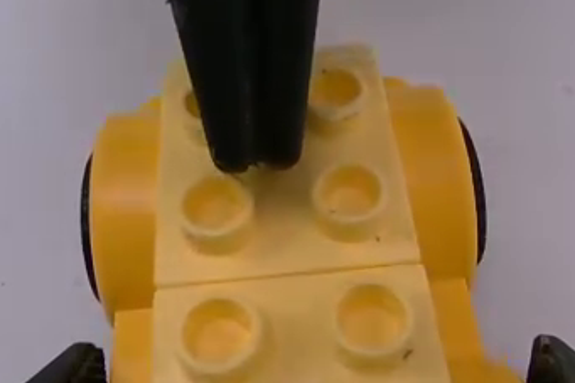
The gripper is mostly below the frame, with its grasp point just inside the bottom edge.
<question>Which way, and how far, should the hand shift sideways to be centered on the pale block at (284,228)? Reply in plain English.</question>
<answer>The side-to-side move that centers the gripper on the pale block at (284,228) is 0.4 cm left.</answer>
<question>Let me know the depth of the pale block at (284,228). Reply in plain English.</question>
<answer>Seen from the camera, the pale block at (284,228) lies at a depth of 7.9 cm.</answer>
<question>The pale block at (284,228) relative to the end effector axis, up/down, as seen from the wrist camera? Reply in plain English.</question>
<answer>In gripper coordinates, the vertical delta from the gripper's pointing axis to the pale block at (284,228) is 2.9 cm up.</answer>
